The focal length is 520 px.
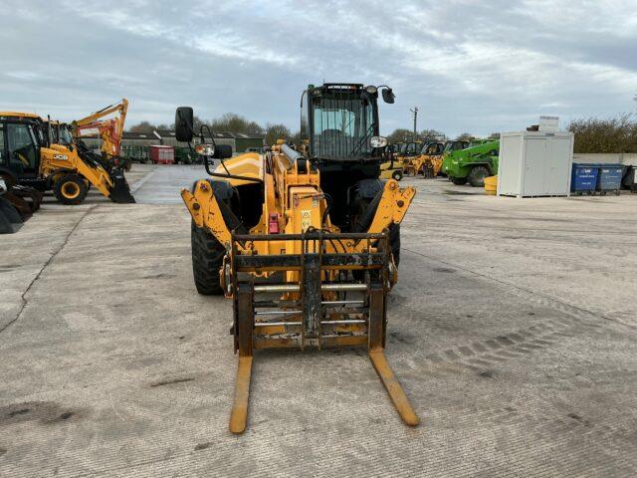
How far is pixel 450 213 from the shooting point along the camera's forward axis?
47.8ft

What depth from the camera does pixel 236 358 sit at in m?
4.18

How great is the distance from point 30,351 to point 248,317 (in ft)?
6.30

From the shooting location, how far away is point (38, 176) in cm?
1560

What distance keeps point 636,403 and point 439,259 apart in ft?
15.4

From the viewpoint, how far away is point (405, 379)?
3.80 m

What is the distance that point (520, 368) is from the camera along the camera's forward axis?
13.1 ft

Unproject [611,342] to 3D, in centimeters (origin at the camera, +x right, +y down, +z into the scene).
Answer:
(258, 91, 458)

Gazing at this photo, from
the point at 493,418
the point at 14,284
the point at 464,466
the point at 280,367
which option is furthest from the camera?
the point at 14,284

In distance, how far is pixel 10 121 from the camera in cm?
1519

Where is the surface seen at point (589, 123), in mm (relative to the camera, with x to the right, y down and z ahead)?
(15608, -6616, 29953)

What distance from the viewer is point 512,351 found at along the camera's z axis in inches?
172

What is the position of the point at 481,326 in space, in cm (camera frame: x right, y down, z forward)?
(155, 83, 495)

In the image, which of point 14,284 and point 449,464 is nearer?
point 449,464

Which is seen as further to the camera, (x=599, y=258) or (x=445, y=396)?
(x=599, y=258)

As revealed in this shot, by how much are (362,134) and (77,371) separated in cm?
441

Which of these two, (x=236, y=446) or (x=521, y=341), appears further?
(x=521, y=341)

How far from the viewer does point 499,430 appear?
10.3 feet

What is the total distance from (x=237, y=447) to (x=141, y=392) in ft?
3.34

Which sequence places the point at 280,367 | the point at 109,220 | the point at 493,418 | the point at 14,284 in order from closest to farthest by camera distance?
the point at 493,418 < the point at 280,367 < the point at 14,284 < the point at 109,220

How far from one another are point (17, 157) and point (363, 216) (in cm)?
1399

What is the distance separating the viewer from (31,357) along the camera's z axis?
4.20m

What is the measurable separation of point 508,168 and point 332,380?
59.0 ft
